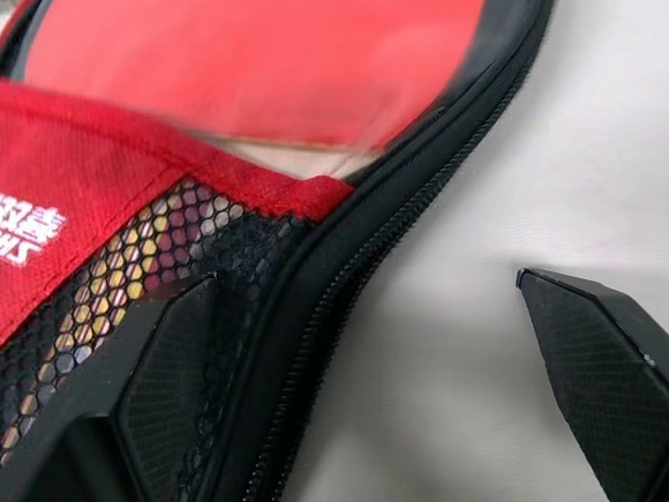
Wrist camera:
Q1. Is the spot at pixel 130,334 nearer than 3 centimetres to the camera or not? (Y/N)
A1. N

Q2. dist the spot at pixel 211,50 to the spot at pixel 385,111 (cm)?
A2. 5.6 centimetres

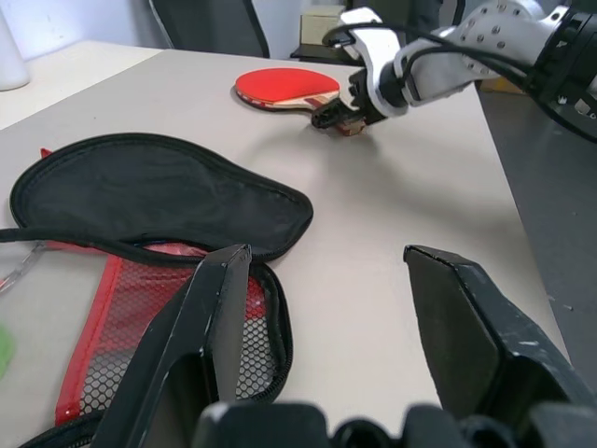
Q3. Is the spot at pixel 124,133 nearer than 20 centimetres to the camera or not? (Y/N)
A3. N

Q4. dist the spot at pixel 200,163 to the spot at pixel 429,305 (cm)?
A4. 33.8 centimetres

